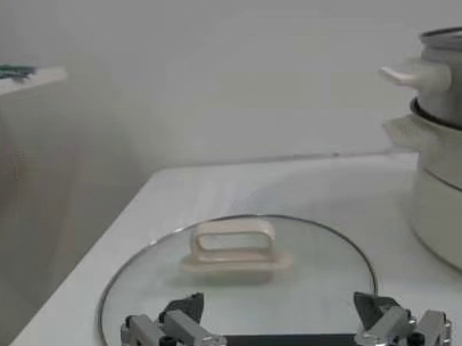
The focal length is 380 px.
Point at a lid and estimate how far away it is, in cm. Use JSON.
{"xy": [278, 271], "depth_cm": 41.3}
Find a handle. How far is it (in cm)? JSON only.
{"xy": [422, 75], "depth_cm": 33.0}
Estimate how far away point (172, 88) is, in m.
0.693
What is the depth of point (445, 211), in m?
0.368
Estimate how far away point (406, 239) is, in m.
0.446
